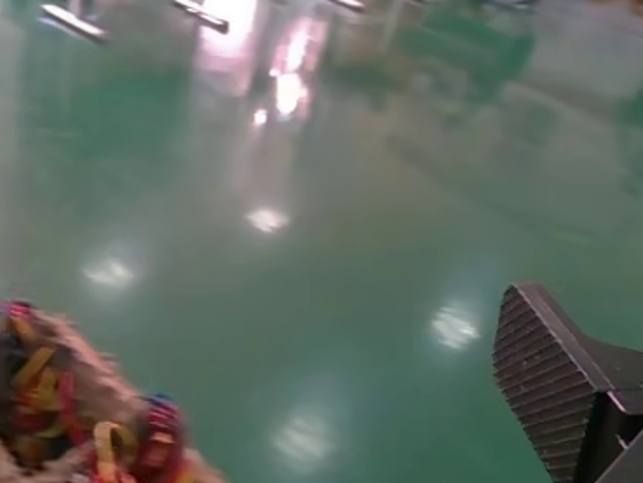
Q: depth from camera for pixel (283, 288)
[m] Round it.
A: 2.1
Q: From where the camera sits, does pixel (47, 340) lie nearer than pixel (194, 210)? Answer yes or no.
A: yes
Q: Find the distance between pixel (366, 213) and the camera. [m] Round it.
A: 2.6
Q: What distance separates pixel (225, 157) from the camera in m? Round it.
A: 2.7
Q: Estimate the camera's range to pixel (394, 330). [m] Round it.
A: 2.1
